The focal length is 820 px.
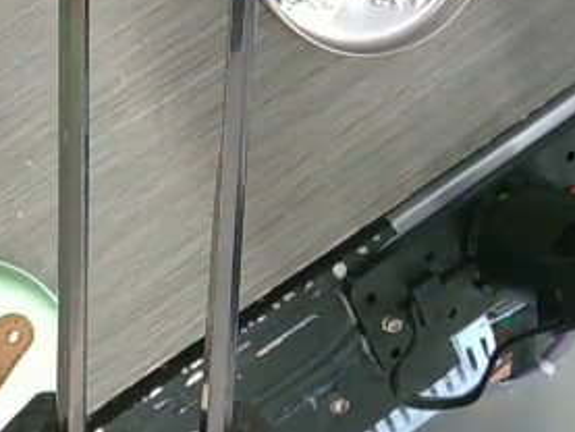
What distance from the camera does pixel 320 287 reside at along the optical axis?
1.456ft

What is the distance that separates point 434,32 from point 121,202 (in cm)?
17.4

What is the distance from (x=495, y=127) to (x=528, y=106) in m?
0.023

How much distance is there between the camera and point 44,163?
0.358 meters

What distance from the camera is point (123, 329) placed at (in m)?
0.395

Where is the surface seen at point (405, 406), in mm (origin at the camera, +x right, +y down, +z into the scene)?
(69, 113, 490)

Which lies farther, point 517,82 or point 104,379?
point 517,82

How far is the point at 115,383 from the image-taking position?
1.311ft

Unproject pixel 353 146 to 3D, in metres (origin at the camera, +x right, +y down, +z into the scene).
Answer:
(0.032, -0.034, 0.433)

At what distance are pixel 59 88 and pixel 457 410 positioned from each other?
1.024ft

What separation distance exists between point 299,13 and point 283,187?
0.083m

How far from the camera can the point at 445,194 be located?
1.533 ft

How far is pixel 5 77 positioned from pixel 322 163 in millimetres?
164

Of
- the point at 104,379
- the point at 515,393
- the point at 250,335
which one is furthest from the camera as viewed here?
the point at 515,393

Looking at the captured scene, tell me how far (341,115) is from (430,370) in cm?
16.2

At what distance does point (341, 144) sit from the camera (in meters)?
0.430

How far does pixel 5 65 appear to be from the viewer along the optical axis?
0.342 metres

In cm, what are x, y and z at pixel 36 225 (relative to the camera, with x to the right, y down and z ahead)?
(-11.4, 0.4, 36.3)

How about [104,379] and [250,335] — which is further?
[250,335]

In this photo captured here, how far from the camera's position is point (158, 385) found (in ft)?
1.354

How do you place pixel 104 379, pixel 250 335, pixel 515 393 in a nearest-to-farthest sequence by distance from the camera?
pixel 104 379
pixel 250 335
pixel 515 393

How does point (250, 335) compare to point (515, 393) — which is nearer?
point (250, 335)

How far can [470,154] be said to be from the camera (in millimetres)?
473
